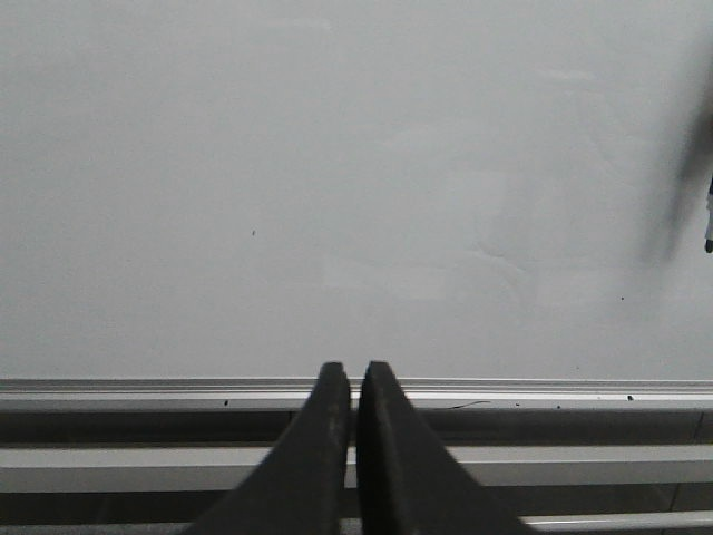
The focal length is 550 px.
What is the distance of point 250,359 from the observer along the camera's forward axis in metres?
0.30

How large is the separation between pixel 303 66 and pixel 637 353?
246 mm

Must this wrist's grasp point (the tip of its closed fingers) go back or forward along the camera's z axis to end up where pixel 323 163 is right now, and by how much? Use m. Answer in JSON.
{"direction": "forward", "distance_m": 0.151}

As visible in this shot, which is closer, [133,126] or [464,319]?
[133,126]

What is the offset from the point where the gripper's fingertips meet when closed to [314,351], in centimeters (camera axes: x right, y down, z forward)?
(-2.3, 2.6, 18.9)

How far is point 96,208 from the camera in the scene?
27.0 centimetres

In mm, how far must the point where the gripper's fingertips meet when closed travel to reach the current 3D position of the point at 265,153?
172

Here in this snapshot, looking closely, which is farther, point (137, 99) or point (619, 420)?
point (619, 420)

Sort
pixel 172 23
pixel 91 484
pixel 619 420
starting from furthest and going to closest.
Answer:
pixel 619 420 > pixel 91 484 > pixel 172 23

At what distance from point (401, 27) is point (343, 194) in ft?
0.27

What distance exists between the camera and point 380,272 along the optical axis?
290 mm

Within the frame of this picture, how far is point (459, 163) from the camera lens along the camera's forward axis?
27.1 cm

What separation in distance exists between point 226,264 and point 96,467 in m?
0.15

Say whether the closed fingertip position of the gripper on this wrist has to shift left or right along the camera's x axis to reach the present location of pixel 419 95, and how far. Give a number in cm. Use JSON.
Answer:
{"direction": "right", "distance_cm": 3.0}

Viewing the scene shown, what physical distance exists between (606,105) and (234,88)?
0.18m

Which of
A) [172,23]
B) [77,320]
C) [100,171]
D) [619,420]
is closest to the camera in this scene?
[172,23]

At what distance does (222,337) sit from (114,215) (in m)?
0.08

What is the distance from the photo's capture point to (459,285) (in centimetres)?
29.6

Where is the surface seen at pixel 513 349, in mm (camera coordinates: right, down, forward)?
(89, 59, 313)

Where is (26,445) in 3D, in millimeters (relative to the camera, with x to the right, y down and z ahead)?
(-187, 113, 313)

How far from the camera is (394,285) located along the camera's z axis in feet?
0.96

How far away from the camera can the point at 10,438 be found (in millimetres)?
311

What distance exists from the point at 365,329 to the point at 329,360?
28mm

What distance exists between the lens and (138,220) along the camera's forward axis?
272 mm

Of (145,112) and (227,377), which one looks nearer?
(145,112)

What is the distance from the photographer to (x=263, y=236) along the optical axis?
279 millimetres

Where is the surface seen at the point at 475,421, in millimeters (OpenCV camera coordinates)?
(72, 108, 337)
